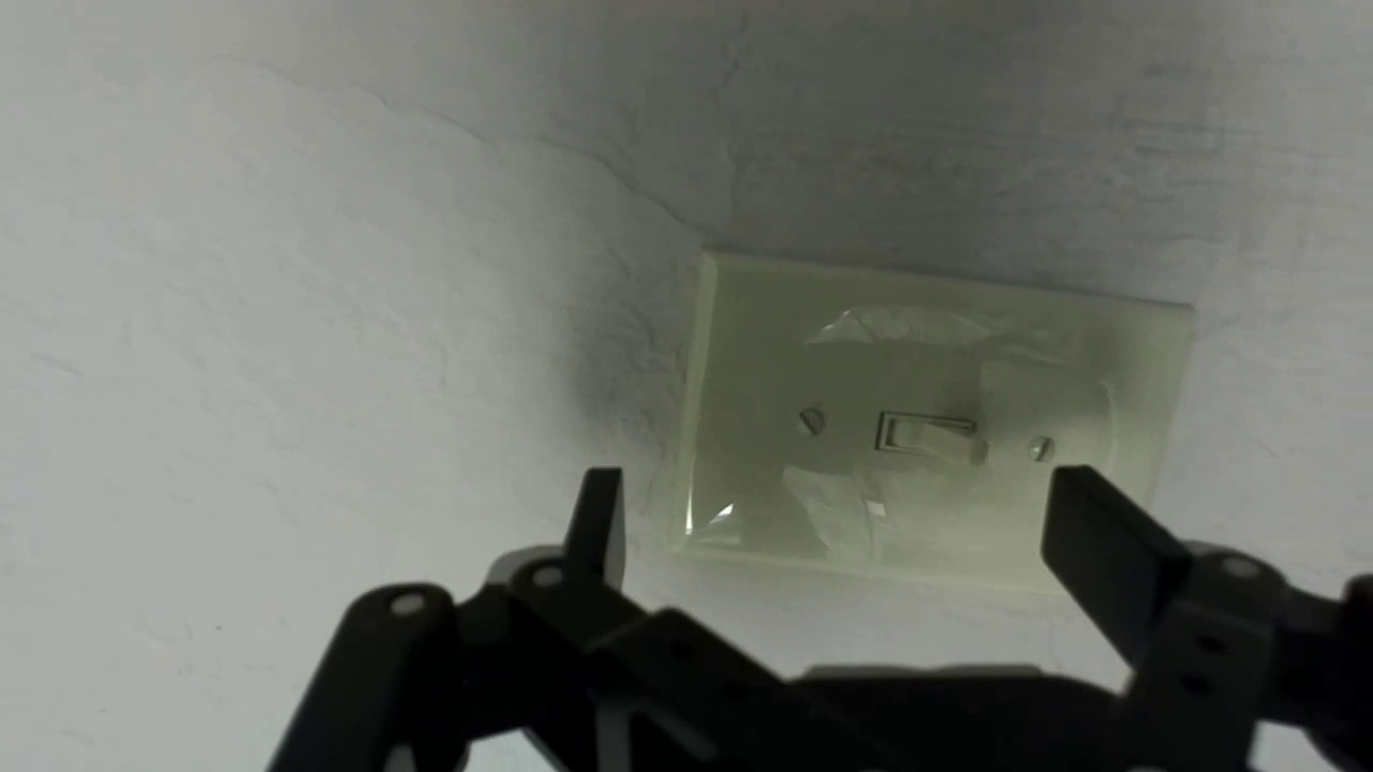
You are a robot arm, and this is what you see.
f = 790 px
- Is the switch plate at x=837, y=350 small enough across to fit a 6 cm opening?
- no
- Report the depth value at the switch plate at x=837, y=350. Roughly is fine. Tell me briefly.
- I'd estimate 20 cm.
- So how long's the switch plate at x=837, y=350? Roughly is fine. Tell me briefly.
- About 12 cm.
